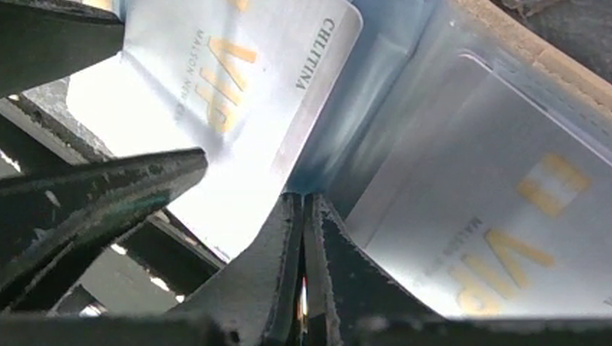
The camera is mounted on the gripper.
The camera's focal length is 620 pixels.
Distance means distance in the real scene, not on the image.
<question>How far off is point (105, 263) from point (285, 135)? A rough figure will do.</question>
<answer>approx. 122 mm</answer>
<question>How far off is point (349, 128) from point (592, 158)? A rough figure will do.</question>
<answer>approx. 47 mm</answer>
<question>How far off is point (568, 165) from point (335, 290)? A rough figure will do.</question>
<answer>approx. 50 mm</answer>
